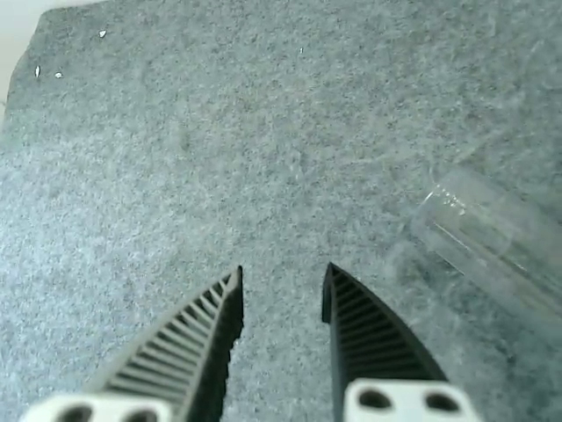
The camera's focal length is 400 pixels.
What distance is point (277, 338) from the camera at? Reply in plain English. Around 23.2 cm.
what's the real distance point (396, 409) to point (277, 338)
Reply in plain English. About 16.8 cm, straight-line.
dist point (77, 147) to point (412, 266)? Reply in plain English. I'd say 31.6 cm.
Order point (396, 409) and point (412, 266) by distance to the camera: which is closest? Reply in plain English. Point (396, 409), it seems.
